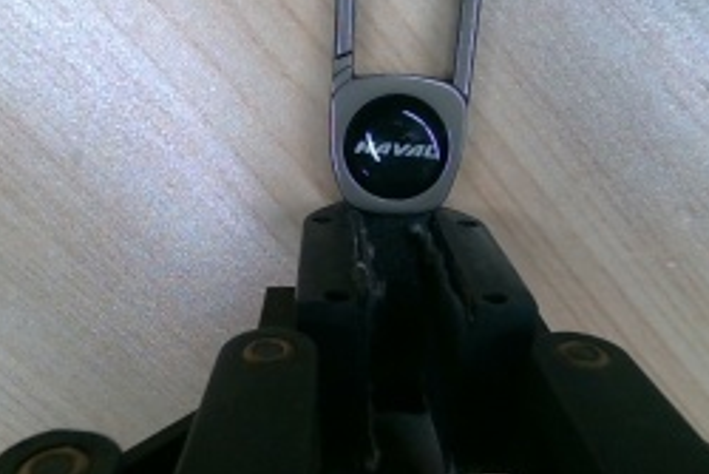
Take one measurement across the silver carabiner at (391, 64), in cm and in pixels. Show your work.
Actual size ≈ 2.1 cm
Opposite edges: (335, 61), (471, 69)
Size in pixels = √((471 − 335)² + (69 − 61)²) = 136 px
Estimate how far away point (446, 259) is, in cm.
8.1
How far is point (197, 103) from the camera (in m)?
0.100
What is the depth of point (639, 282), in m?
0.108
